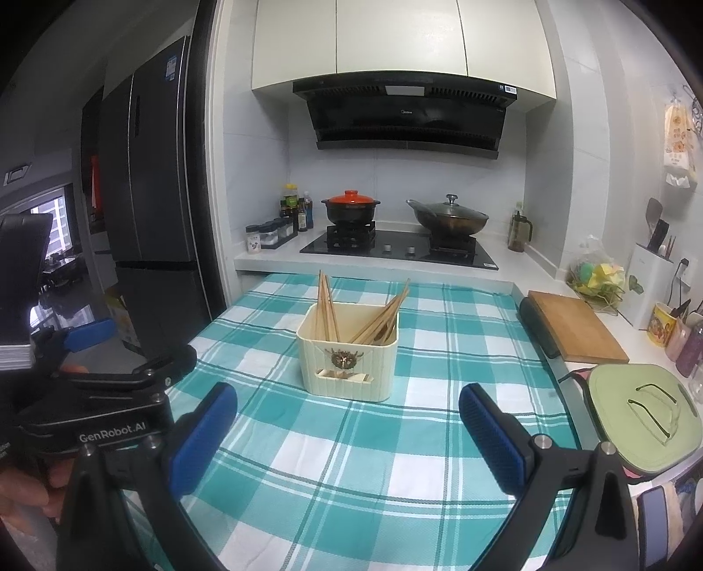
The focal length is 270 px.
The depth of the spot at (176, 200) is 867 mm.
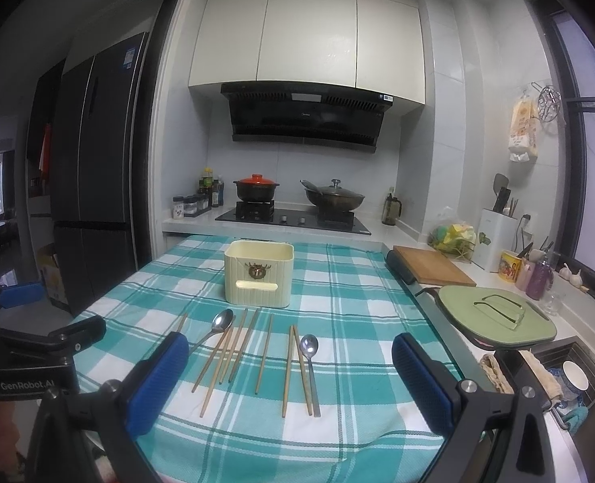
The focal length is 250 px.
The depth of the spot at (212, 234) is 1052 mm.
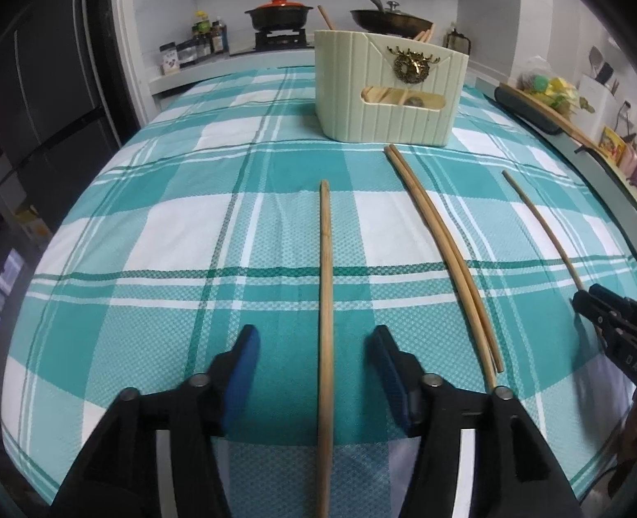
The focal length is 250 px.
The depth of the spot at (434, 170) is 221 mm.
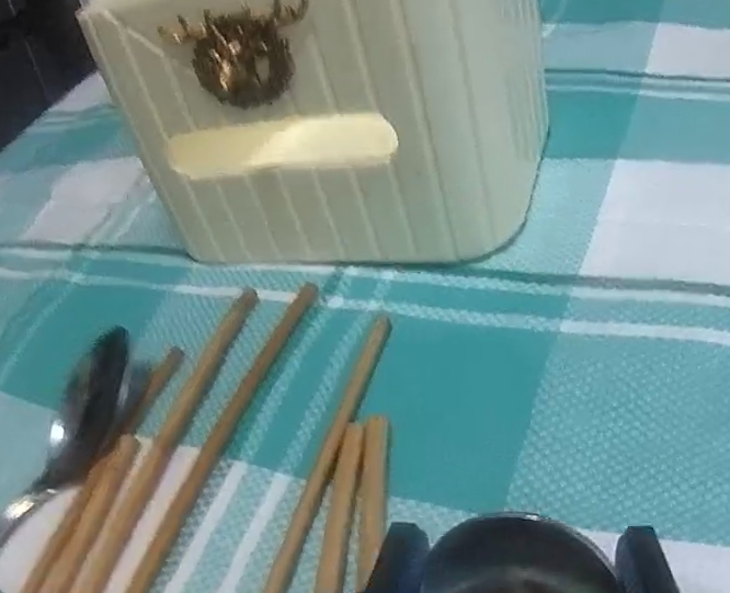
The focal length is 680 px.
The depth of the spot at (467, 173) is 224 mm.
